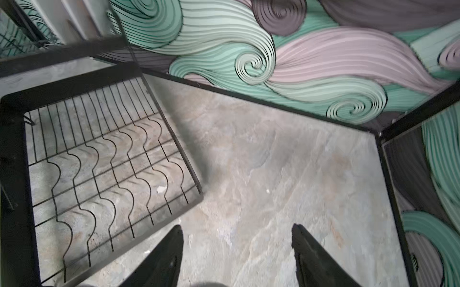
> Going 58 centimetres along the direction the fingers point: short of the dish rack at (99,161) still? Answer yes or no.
no
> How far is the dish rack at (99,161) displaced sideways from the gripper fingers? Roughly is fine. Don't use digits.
left: thirty-one centimetres
